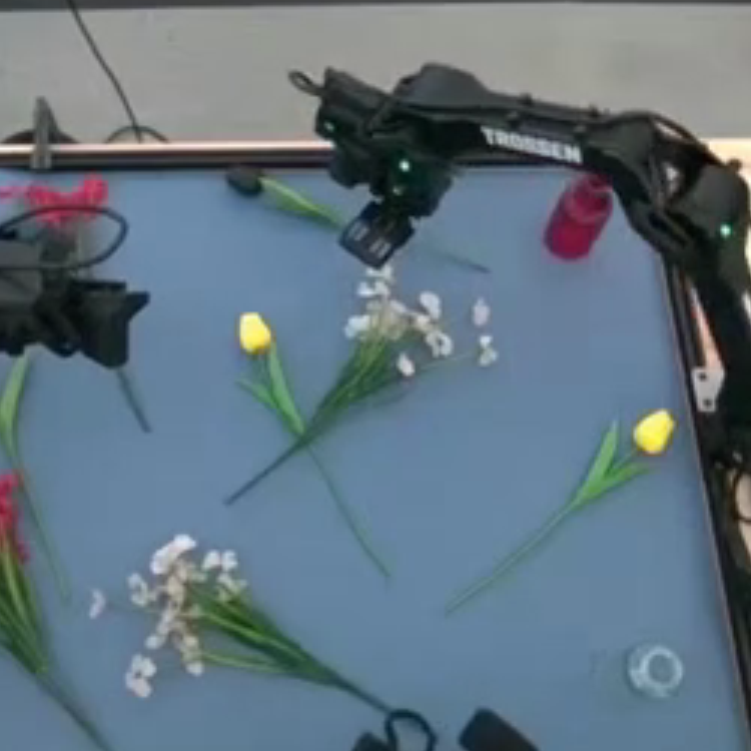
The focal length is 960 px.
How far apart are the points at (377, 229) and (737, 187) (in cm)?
36.1
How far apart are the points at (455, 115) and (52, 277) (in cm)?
37.7
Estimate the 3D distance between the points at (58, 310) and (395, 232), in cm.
36.6
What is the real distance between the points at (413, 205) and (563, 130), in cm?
24.2
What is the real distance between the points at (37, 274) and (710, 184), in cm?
56.3
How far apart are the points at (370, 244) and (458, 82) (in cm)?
21.2
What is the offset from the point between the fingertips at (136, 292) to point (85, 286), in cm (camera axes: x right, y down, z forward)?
-4.7, -0.6, -1.5
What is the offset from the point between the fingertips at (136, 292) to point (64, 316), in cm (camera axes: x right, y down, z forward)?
-5.0, 2.2, -8.6
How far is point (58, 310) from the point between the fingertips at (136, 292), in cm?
10.7
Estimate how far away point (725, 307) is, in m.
0.830
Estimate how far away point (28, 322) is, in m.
0.828
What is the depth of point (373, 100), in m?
0.918
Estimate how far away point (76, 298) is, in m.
0.854
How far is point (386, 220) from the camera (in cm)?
101.4
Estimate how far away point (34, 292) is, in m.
0.827
